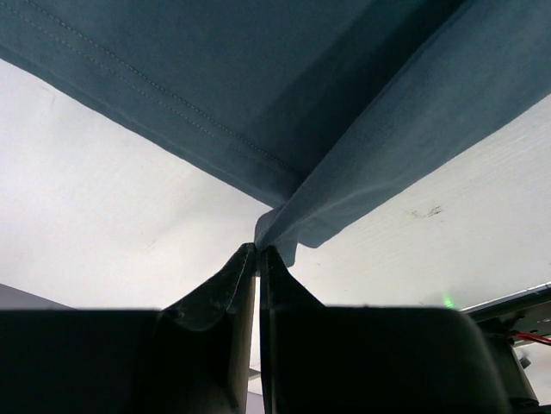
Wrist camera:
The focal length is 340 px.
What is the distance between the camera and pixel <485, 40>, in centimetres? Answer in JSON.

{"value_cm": 11.7}

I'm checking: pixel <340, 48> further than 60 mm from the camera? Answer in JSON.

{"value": true}

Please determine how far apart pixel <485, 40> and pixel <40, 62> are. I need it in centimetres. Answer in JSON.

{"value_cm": 16.9}

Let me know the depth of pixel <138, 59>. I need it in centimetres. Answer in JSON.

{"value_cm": 13.3}

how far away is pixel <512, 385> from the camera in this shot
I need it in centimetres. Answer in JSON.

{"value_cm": 26.8}

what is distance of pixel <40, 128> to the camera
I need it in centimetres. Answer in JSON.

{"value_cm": 15.9}

